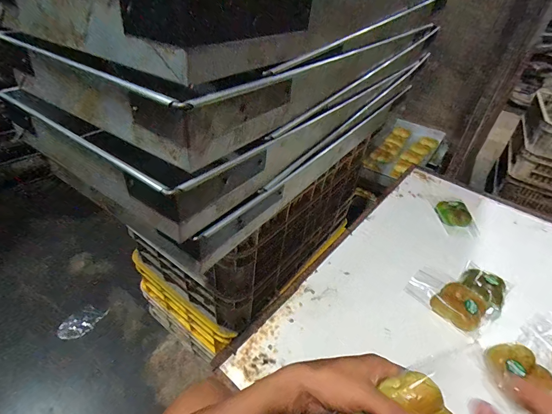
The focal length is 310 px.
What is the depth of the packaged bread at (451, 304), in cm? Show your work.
Edge pixels: (413, 275), (484, 322)
Real size ≈ 22.6 cm
Size in the image = √((484 − 413)² + (322 − 275)²) = 85 px
Depth = focal length × real size ÷ size in the image = 310 × 22.6 ÷ 85 = 82.4 cm
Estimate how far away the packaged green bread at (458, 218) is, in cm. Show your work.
Edge pixels: (450, 199), (471, 236)
Real size ≈ 15.1 cm
Size in the image = √((471 − 450)² + (236 − 199)²) = 43 px
Depth = focal length × real size ÷ size in the image = 310 × 15.1 ÷ 43 = 108.9 cm
